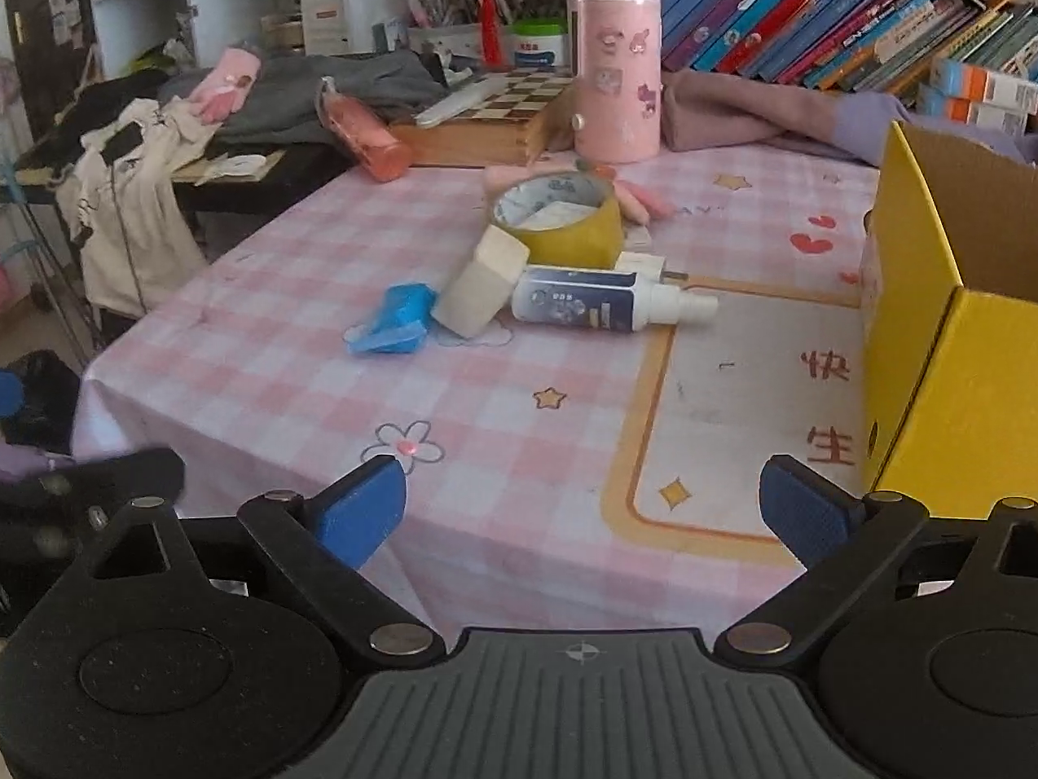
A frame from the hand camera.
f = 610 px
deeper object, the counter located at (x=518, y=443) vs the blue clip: The blue clip.
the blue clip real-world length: 5.2cm.
